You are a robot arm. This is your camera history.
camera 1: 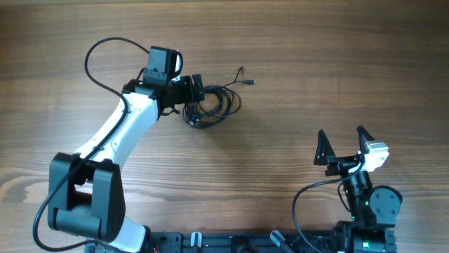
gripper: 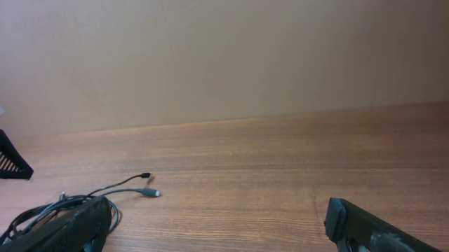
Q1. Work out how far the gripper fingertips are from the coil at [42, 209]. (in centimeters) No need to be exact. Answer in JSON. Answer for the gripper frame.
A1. {"estimate_cm": 43}

